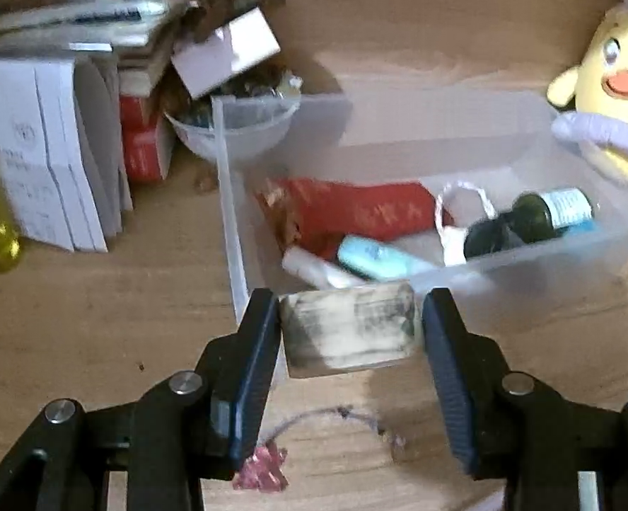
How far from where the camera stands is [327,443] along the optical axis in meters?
0.199

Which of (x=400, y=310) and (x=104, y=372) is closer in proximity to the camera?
(x=400, y=310)

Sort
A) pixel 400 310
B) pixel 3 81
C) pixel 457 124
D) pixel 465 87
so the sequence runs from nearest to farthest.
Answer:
pixel 400 310 → pixel 3 81 → pixel 457 124 → pixel 465 87

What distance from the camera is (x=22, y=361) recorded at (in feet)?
0.687

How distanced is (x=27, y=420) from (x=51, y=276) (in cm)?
10.3

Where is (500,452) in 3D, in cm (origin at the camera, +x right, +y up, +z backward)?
(3.0, -3.5, -6.4)

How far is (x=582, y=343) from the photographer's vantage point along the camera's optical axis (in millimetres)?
235

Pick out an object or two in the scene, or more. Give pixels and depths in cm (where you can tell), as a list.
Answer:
- bowl [241,131]: 28.0 cm
- clear plastic bin [602,251]
- red packet [361,209]: 29.1 cm
- cord [264,467]
- small worn beige block [349,330]: 12.4 cm

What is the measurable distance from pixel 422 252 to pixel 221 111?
6.20 inches

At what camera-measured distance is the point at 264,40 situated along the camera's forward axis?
0.896 feet

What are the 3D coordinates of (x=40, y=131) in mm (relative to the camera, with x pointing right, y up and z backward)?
(-155, 62, -201)

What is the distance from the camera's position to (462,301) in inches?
7.90

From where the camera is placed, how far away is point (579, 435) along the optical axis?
64 millimetres

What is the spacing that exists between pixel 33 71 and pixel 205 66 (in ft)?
0.420

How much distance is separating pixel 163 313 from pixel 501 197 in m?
0.269

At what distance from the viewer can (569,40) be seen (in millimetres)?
362

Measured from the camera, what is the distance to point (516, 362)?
229mm

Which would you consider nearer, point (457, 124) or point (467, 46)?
point (457, 124)
